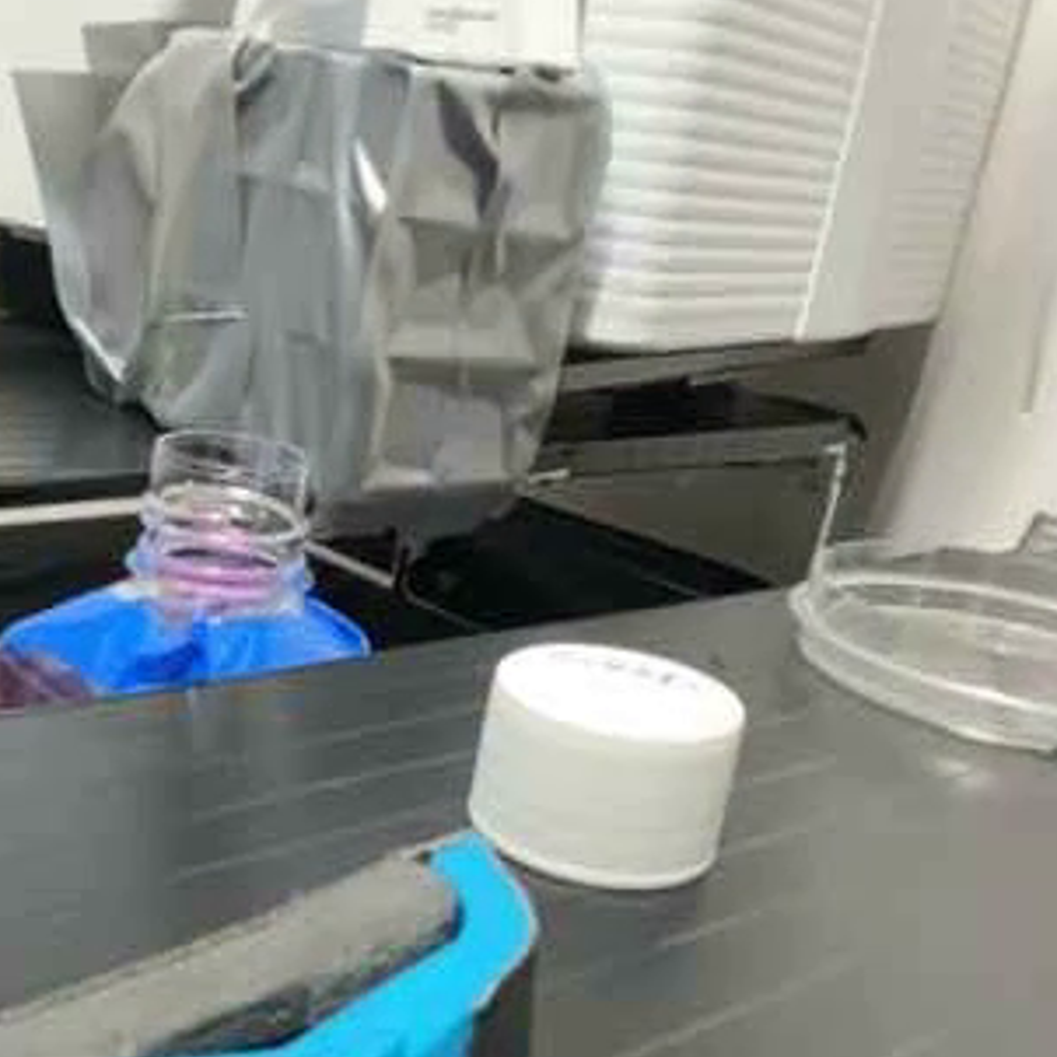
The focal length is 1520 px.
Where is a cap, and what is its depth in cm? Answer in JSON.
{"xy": [607, 764], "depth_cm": 22.3}
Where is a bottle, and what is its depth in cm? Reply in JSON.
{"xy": [197, 600], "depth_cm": 30.9}
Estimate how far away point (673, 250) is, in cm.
46.1
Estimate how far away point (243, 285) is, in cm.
43.2
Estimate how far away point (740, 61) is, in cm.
45.4
